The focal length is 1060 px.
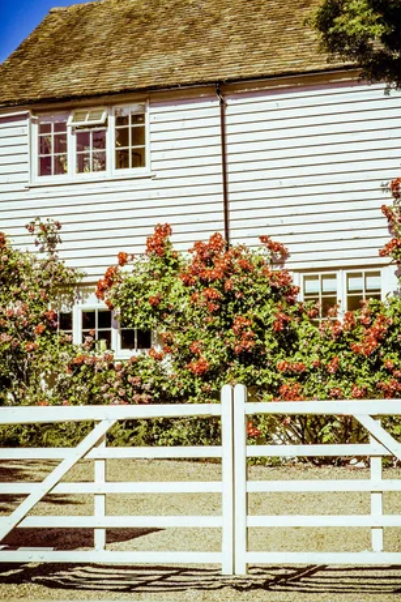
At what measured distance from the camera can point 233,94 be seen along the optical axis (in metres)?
17.4

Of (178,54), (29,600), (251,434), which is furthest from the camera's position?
(178,54)

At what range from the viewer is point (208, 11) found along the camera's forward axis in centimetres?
1989

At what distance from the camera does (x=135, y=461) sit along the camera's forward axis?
1545cm

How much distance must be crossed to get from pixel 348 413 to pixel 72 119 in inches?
495

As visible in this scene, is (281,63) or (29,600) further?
(281,63)

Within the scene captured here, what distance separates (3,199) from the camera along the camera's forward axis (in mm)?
18797

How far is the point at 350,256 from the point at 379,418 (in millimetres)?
2791

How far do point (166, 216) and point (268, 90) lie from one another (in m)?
2.66

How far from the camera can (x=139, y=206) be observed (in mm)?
17846

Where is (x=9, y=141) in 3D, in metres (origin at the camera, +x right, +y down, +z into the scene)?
(-3.40, -2.84, 18.86)

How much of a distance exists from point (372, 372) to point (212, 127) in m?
5.13

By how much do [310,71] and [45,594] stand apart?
453 inches

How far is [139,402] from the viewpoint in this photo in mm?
16405

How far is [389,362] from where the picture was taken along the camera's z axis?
14903mm

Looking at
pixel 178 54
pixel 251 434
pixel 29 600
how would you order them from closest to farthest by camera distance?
pixel 29 600 → pixel 251 434 → pixel 178 54

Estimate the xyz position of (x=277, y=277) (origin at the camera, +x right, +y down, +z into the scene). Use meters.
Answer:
(1.18, -0.36, 16.18)

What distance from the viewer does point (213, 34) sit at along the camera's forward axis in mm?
18901

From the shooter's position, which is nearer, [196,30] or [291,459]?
[291,459]

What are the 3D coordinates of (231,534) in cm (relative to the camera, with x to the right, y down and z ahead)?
(21, 158, 714)

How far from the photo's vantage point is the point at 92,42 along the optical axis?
20.1m

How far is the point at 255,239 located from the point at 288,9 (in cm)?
471

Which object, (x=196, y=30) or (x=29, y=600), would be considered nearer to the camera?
(x=29, y=600)
